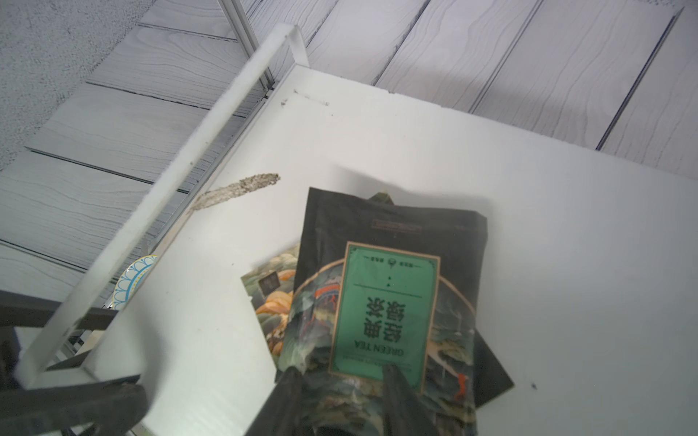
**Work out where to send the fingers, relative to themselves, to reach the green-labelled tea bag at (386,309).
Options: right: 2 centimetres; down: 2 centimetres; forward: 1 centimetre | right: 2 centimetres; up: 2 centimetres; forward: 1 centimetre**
right: 2 centimetres; up: 2 centimetres; forward: 1 centimetre

